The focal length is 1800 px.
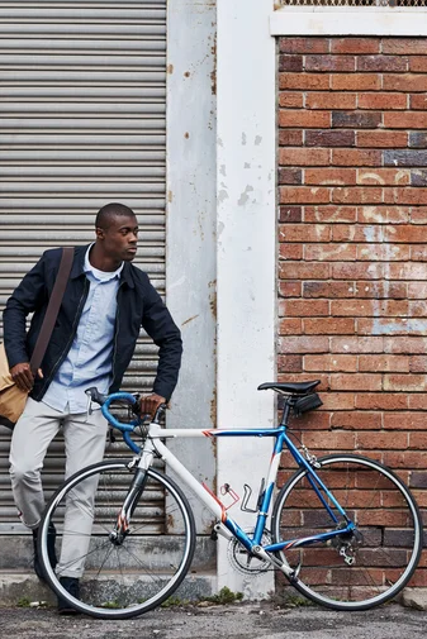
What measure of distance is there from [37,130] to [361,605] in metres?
3.24

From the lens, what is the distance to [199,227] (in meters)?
10.2

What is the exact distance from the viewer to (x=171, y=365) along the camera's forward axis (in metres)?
9.44

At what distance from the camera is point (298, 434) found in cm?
979

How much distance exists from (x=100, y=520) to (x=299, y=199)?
6.89 feet

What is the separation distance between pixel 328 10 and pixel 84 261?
2.02 meters

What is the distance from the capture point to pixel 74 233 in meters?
10.2

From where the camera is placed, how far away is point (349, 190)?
9878 millimetres

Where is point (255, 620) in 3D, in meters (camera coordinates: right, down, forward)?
(0.21, 1.51, 9.06)

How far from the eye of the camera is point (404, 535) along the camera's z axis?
9.76 m

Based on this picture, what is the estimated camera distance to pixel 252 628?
879 cm

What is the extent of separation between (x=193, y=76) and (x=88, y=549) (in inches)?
109

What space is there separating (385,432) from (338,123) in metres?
1.71

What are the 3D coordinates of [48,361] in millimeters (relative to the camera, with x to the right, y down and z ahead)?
(-854, 217, 9341)

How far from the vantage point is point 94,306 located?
9369mm

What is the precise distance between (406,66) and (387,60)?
0.36ft

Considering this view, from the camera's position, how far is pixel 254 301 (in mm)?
9778

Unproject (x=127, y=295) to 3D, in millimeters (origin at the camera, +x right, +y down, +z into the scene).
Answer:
(-450, -126, 9419)
